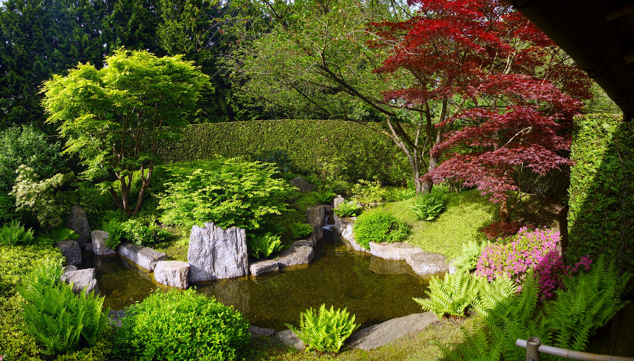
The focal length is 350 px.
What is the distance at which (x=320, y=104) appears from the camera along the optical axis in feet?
38.8

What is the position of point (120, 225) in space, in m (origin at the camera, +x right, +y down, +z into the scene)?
(-5.08, 1.17, 8.98)

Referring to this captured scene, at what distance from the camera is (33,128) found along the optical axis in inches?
471

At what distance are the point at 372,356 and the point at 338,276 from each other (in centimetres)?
335

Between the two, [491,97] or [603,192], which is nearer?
[603,192]

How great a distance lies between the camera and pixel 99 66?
53.3 ft

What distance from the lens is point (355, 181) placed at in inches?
571

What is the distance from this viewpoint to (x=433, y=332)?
14.4 feet

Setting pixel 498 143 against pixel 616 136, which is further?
pixel 498 143

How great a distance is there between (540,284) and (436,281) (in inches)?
61.7

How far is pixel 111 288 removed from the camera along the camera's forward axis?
696 cm

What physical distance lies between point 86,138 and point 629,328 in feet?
37.2

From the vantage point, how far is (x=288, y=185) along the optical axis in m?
9.82

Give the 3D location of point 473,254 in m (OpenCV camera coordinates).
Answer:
(3.01, 1.43, 6.68)

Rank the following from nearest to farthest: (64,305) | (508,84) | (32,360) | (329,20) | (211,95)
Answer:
1. (32,360)
2. (64,305)
3. (508,84)
4. (329,20)
5. (211,95)

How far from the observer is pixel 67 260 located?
820cm

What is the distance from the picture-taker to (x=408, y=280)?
23.1 ft

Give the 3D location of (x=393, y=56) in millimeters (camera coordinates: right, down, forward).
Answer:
(1696, -2764, 7719)

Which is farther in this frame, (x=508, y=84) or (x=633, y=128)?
(x=508, y=84)

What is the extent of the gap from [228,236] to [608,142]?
684 cm

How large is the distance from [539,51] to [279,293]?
24.3 ft

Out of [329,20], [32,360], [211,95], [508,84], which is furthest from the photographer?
[211,95]

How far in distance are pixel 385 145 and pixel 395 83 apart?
12.5 ft
